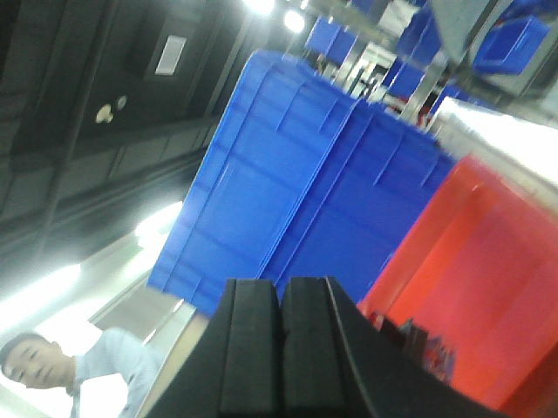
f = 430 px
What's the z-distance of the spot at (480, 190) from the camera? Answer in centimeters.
43.5 cm

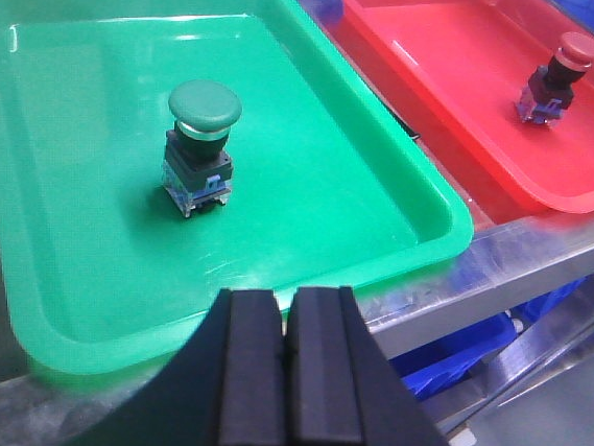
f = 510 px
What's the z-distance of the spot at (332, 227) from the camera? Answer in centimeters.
33.5 cm

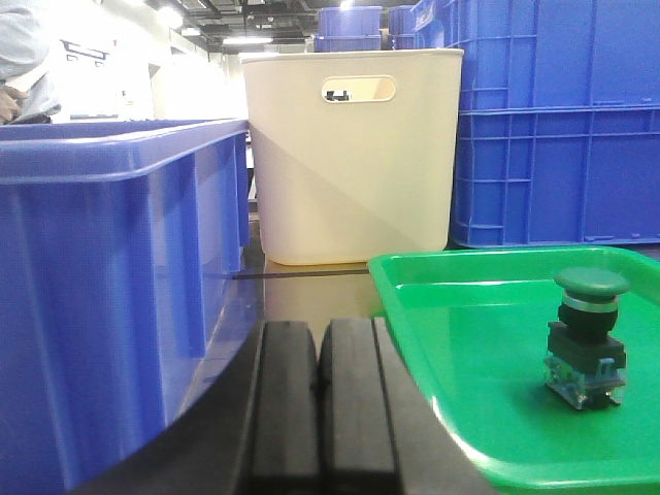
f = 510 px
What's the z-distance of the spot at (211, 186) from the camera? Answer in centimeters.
41.0 cm

